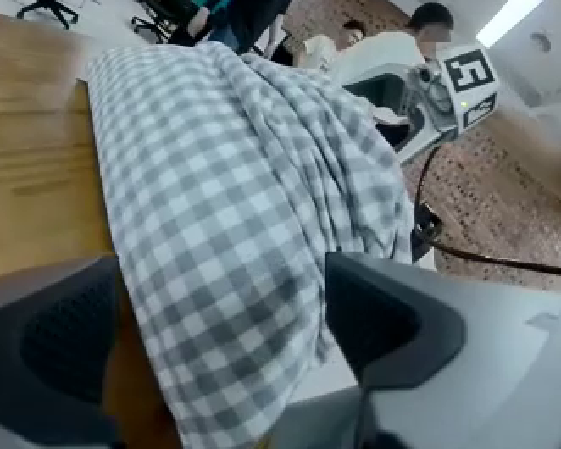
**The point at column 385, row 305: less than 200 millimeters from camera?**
yes

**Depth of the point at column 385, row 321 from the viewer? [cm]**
10.1 centimeters

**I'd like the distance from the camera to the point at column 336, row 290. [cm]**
11.9 centimeters

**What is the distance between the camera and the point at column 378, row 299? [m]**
0.100 meters

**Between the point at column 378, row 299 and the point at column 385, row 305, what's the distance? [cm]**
0.4 centimeters

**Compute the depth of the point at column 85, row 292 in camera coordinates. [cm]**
8.3 centimeters

